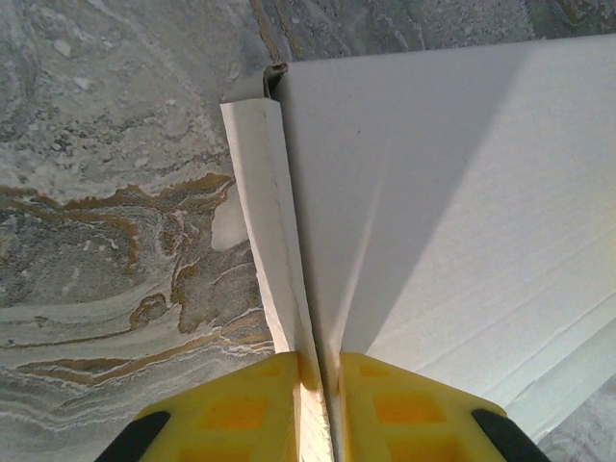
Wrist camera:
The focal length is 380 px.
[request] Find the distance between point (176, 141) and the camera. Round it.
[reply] Around 9 centimeters.
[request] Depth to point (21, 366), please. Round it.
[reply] Around 8 centimeters.
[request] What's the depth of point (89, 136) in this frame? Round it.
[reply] Around 8 centimeters.
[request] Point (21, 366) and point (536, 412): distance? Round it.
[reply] Around 26 centimeters.
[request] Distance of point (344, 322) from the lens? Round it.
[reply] Around 13 centimeters.
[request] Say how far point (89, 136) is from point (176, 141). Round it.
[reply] Around 2 centimeters.
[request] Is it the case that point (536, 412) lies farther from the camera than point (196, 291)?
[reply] Yes.
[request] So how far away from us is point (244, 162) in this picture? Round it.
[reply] Around 10 centimeters.
